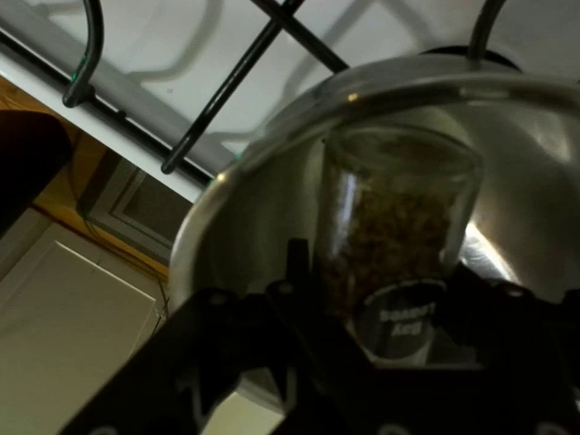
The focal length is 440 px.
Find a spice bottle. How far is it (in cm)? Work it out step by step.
Location: (402, 173)
Endpoints: (316, 235), (457, 253)
Span in pixels = sqrt((457 - 316)**2 + (253 - 235)**2) = 142 px
Physical span ~ 3.9 cm
Depth = focal length * physical span / span in pixels = 440 * 3.9 / 142 = 12.1 cm
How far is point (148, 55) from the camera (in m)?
0.26
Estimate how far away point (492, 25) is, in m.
0.20
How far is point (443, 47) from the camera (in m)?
0.24
